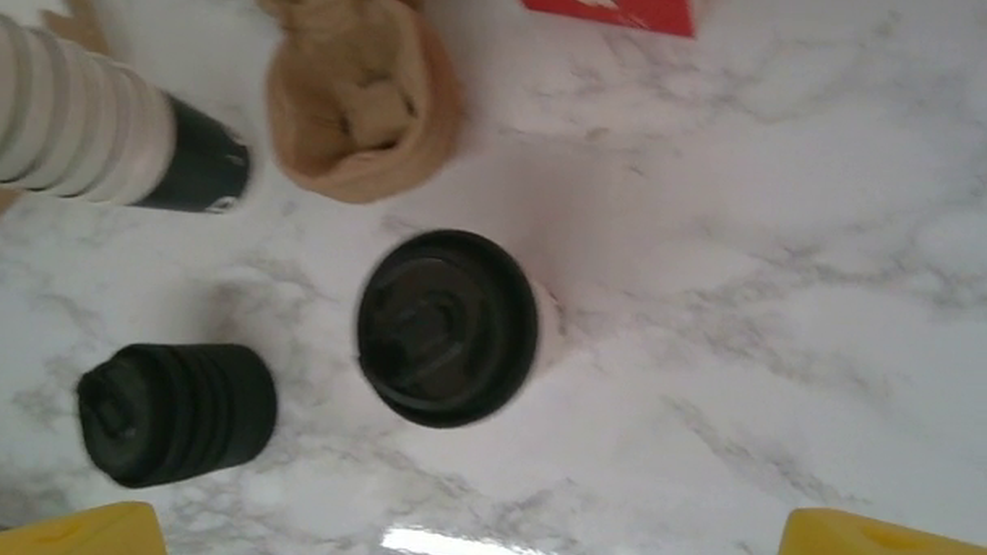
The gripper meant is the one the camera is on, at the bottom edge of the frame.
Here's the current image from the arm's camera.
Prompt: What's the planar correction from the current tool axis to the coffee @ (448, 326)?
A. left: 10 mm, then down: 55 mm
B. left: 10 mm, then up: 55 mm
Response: A

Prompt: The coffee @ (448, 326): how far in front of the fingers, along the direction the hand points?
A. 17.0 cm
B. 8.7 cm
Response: A

